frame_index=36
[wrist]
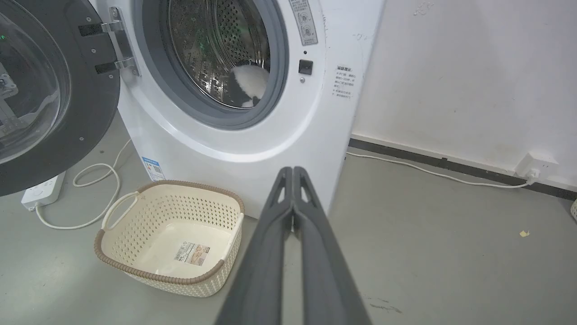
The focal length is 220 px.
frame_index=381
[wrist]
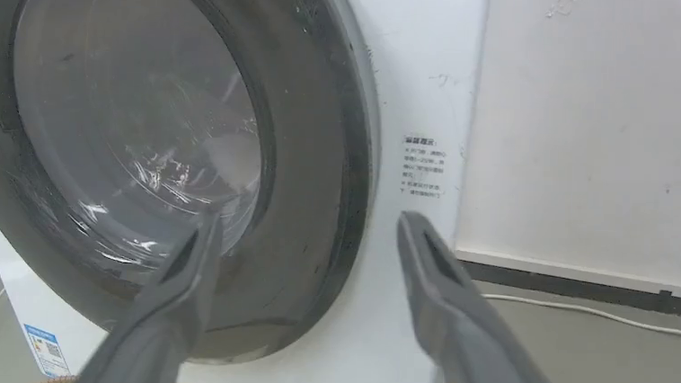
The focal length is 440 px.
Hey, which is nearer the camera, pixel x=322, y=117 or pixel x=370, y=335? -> It looks like pixel x=322, y=117 is nearer.
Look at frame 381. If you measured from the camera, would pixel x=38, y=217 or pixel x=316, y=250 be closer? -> Pretty sure it's pixel x=316, y=250.
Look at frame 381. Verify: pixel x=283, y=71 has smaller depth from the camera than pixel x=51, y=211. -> yes
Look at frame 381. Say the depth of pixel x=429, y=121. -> About 12.6 inches.
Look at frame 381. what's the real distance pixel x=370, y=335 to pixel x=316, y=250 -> Best guess: 5.0 inches.
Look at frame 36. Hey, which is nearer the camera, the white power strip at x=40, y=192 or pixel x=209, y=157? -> It looks like pixel x=209, y=157 is nearer.
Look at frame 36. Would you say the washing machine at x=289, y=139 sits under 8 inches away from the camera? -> no
